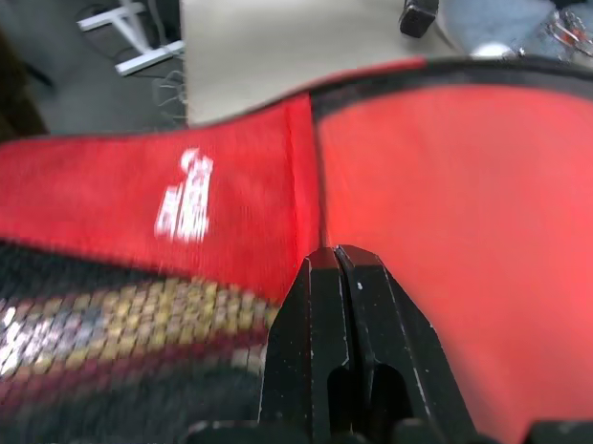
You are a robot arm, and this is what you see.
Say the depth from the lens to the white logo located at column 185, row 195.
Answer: about 12.1 centimeters
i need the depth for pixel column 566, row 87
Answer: about 15.0 centimeters
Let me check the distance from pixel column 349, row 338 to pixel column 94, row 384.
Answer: about 7.0 centimeters
